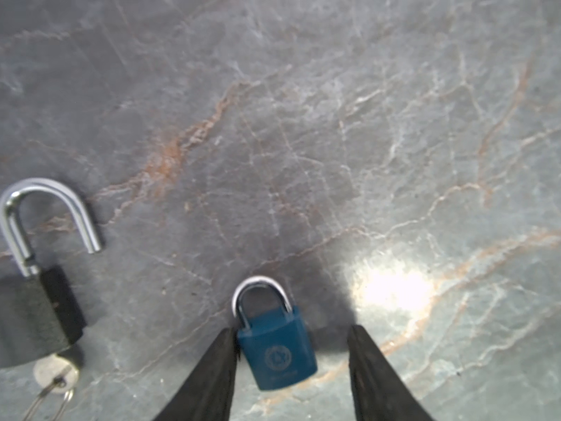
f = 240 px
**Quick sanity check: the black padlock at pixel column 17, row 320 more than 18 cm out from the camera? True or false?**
false

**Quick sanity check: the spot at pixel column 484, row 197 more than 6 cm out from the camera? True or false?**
true

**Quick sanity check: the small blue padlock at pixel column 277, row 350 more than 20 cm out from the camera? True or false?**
false

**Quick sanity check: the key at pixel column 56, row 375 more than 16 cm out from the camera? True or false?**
false

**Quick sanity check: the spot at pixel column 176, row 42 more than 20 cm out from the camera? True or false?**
false

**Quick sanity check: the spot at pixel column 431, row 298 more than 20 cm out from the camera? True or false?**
false

